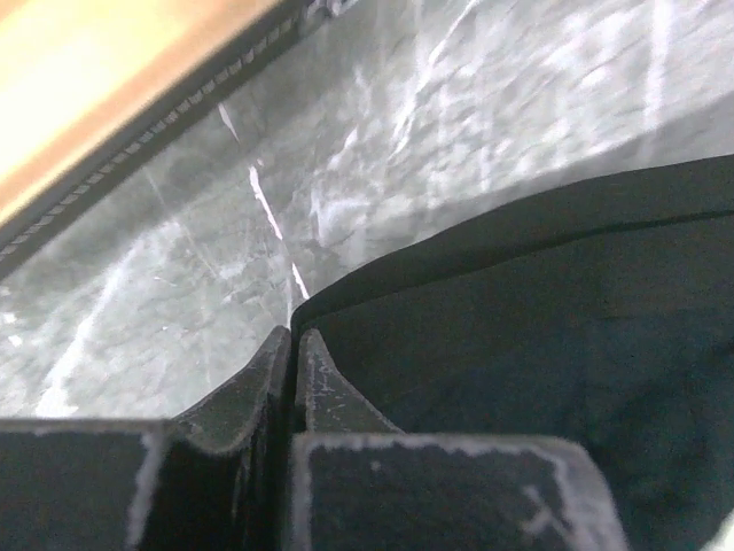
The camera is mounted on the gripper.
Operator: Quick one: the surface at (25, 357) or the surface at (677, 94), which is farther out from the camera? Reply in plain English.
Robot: The surface at (677, 94).
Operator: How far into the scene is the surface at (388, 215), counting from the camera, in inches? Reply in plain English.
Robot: I'd say 8.1 in.
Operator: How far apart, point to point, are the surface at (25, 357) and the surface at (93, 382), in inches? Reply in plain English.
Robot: Best guess: 1.1 in.
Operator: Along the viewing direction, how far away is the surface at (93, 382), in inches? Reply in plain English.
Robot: The surface at (93, 382) sits about 7.4 in away.
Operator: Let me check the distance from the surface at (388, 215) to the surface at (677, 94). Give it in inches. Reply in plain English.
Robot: ~5.4 in
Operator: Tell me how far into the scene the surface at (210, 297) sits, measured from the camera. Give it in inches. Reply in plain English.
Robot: I'd say 7.6 in.
